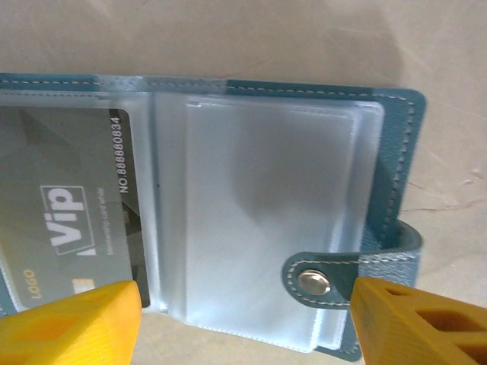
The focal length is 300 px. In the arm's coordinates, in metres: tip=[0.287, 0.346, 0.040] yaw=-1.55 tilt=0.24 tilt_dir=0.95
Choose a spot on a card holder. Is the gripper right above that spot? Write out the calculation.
Card holder: at (266, 214)
Going straight down, the gripper lands at: (254, 261)
Offset right in the image ≈ 0.004 m
Offset up in the image ≈ 0.020 m
Image right, in the arm's axes = (cos(yaw), sin(yaw)) = (cos(-1.55), sin(-1.55)) = (0.021, -1.000)
Image up, in the arm's axes = (-sin(yaw), cos(yaw)) = (1.000, 0.021)
Move = offset right · image right + offset up · image up = 0.004 · (0.021, -1.000) + 0.020 · (1.000, 0.021) = (0.020, -0.004) m
New position = tip + move = (0.287, 0.346) + (0.020, -0.004) = (0.307, 0.342) m
Length of the move = √(0.020² + (-0.004)²) = 0.02040 m
Lined up (within 0.02 m)? 0.02040 ≥ 0.02, so no
